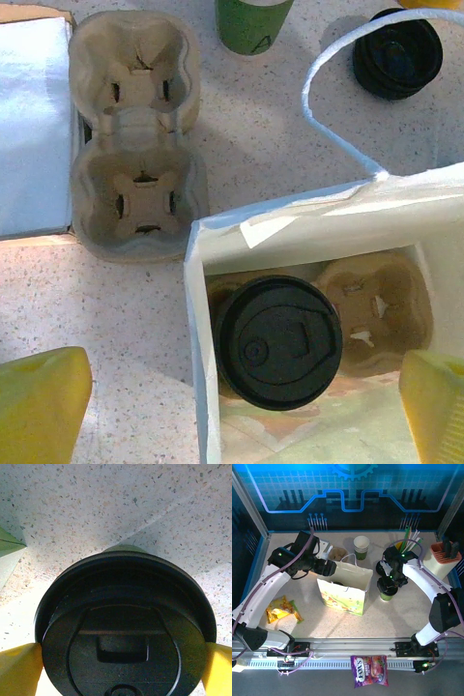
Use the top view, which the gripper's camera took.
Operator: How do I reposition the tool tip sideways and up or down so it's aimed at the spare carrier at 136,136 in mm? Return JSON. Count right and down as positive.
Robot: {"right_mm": -88, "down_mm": -4}
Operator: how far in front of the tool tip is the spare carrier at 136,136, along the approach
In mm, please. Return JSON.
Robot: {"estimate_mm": 235}
